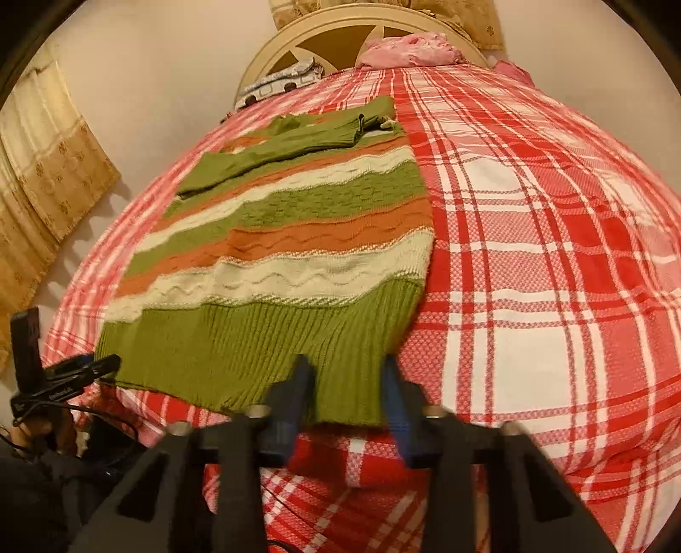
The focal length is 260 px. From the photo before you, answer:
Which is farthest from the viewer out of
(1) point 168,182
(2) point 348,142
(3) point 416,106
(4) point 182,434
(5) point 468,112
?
(1) point 168,182

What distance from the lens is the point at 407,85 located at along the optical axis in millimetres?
550

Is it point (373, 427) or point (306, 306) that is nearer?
point (373, 427)

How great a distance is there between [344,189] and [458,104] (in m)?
0.374

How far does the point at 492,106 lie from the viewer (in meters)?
0.335

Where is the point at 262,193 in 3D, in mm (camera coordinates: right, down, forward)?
(-87, -107, 258)

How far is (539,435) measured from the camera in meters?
0.079

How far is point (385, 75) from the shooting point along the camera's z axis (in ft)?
2.583

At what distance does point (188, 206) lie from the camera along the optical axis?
0.351 metres

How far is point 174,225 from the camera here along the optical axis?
321 mm

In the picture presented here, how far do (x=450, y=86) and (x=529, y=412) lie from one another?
0.720m

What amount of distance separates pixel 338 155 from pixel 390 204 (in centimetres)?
13.0

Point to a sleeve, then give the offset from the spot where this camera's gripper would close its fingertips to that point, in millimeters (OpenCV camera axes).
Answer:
(272, 149), offset (-107, -253, 212)

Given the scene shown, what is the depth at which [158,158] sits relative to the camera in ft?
4.777

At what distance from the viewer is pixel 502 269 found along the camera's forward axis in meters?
0.135

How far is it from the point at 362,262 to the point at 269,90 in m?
1.705

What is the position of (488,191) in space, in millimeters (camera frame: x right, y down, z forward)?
(116, -80, 173)

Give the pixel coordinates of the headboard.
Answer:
(341, 30)

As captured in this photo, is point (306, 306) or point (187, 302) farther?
point (187, 302)
